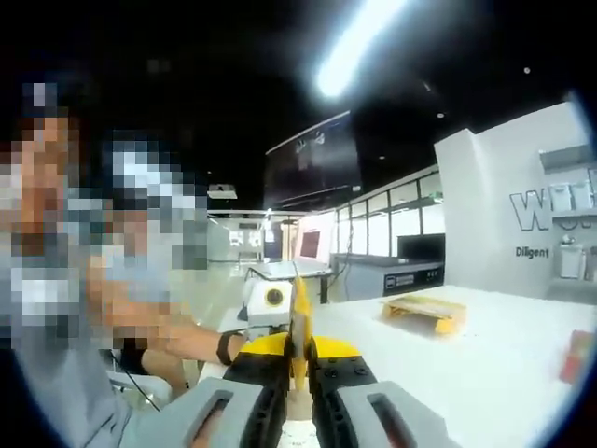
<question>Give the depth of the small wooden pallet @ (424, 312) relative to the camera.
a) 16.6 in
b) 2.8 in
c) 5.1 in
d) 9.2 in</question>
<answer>a</answer>
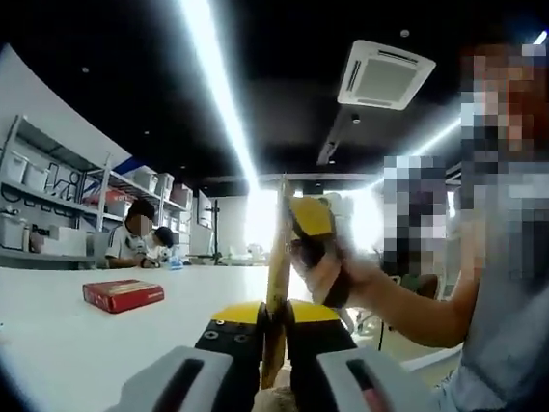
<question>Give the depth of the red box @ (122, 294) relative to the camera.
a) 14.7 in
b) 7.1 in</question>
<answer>a</answer>
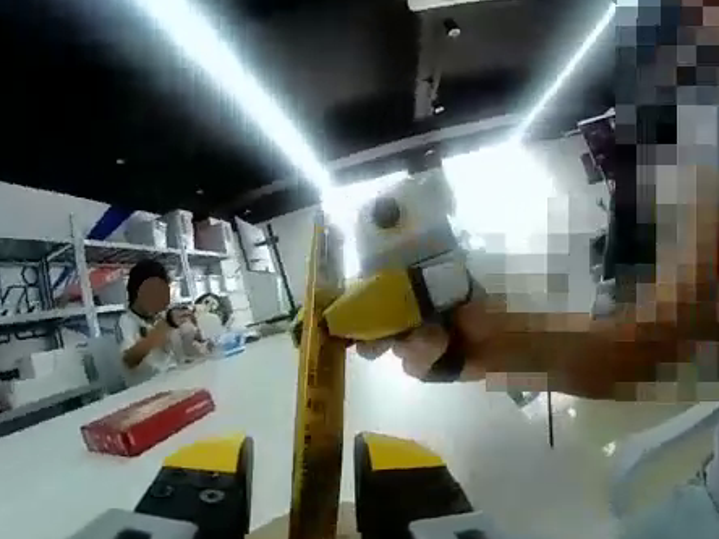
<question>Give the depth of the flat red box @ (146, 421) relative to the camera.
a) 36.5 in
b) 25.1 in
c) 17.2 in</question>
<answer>c</answer>
